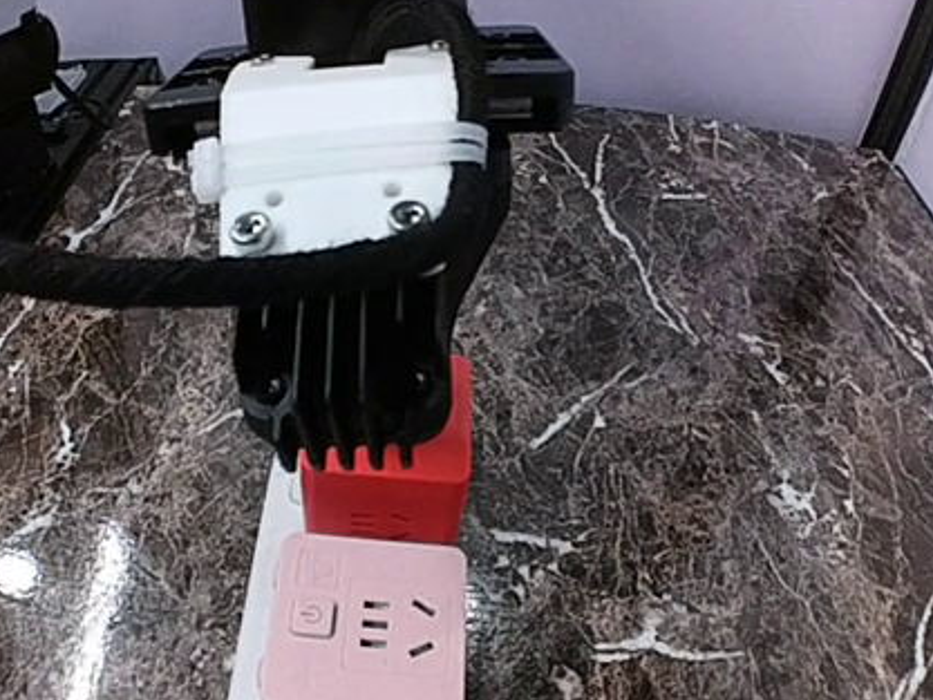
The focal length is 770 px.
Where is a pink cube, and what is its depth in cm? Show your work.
Position in the image: (361, 672)
Opposite edges: (267, 642), (463, 657)
Size in the image = √((463 − 267)² + (657 − 642)²) = 197 px
Actual size ≈ 5.8 cm
Depth = focal length × actual size ÷ size in the image = 770 × 5.8 ÷ 197 = 22.7 cm
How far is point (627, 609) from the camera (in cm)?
32.3
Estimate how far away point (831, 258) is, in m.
0.510
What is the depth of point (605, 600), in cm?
32.7
